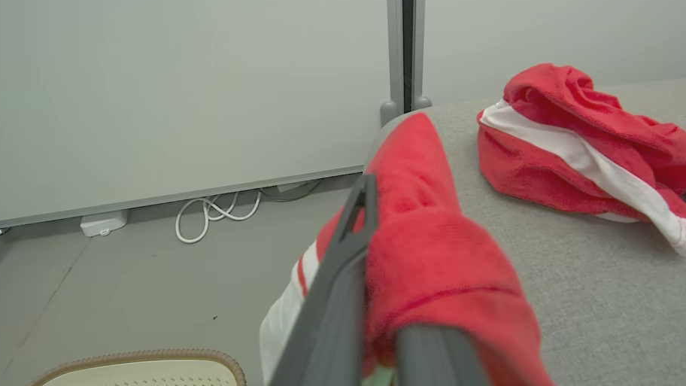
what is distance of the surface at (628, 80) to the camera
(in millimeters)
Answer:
approximately 810 mm
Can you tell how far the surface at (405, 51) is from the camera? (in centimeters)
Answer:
approximately 73.8 cm
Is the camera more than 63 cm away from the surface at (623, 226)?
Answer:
nope
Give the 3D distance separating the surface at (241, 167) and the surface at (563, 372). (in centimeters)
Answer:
approximately 76.7 cm
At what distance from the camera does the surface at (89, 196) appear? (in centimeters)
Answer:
approximately 87.6 cm
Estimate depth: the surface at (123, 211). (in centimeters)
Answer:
approximately 95.3 cm
